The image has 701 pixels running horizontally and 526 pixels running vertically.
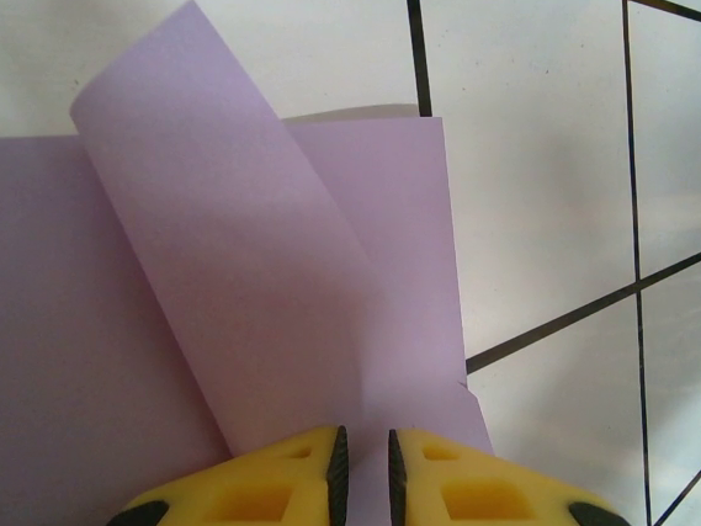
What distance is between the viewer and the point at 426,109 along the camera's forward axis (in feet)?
0.355

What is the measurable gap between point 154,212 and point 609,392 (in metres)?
0.156

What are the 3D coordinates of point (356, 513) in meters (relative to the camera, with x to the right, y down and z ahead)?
(0.001, 0.050, 0.097)

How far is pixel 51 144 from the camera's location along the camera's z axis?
2.63 inches

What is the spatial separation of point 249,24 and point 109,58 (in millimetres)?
24

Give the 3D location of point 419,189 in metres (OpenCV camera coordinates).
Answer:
(0.015, -0.016, 0.106)

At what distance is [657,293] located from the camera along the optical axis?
0.601ft

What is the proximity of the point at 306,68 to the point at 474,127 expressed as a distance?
4.7 cm

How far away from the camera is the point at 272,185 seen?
8.5 centimetres

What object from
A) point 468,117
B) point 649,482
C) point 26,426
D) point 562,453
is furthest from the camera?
point 649,482

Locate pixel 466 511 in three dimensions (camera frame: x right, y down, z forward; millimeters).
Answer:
(17, 37, 70)

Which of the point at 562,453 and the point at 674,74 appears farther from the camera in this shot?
the point at 674,74

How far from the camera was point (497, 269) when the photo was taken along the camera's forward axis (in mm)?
124

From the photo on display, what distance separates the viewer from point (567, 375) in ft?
0.479

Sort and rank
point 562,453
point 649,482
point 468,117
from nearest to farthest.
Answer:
point 468,117 → point 562,453 → point 649,482

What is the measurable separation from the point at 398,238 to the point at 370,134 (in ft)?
0.071

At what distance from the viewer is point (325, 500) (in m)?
0.065

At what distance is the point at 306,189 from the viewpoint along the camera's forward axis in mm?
88

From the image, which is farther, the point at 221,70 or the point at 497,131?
the point at 497,131

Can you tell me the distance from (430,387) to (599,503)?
4.8cm

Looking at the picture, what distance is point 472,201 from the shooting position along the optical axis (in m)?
0.118

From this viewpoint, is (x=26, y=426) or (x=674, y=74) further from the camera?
(x=674, y=74)

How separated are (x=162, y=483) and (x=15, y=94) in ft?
0.196
